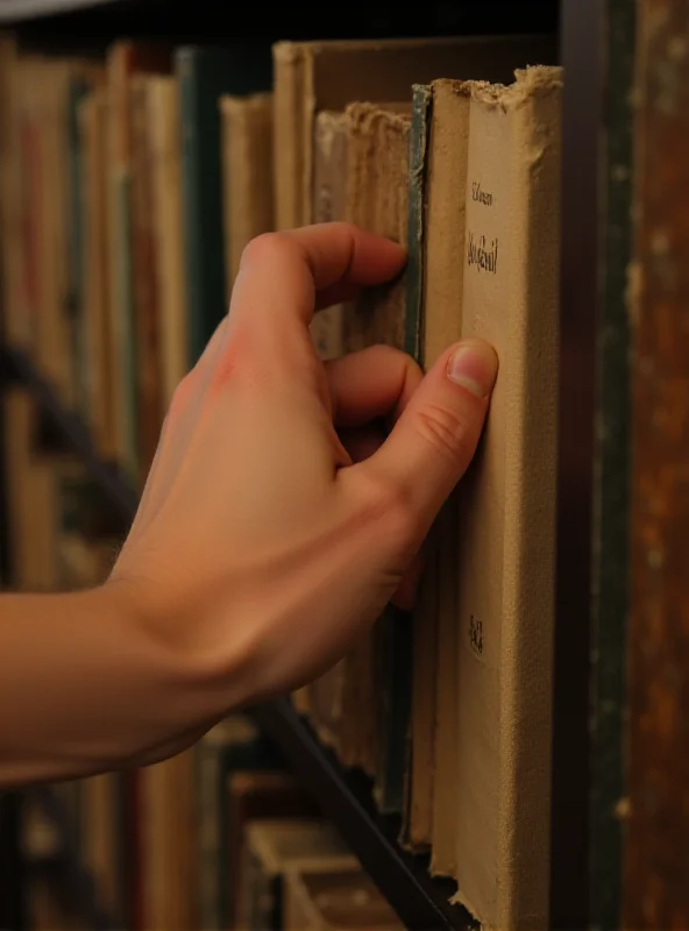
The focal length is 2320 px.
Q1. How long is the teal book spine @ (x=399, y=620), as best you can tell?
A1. Around 19.4cm long.

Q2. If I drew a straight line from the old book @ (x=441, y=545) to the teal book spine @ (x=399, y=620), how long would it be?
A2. 3.7cm or so.

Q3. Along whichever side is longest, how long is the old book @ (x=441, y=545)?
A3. My estimate is 19.8cm.

